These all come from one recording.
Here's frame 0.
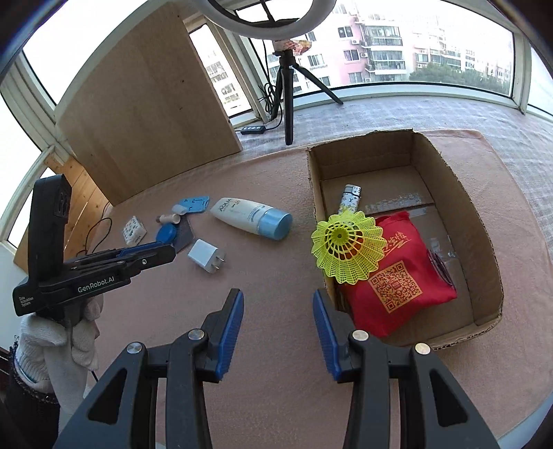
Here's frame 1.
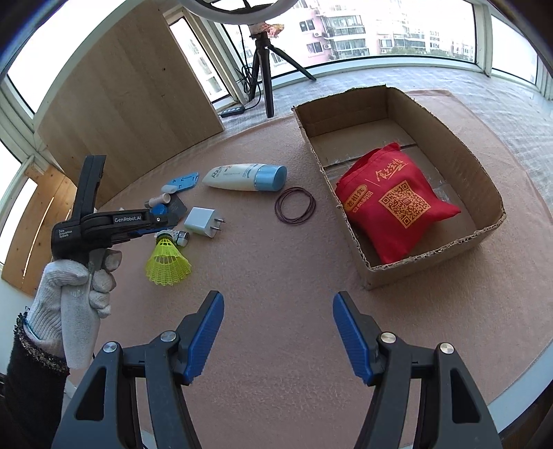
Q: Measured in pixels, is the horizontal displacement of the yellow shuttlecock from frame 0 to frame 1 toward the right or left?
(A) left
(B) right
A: A
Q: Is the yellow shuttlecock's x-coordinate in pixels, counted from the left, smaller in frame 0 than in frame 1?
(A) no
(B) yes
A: A
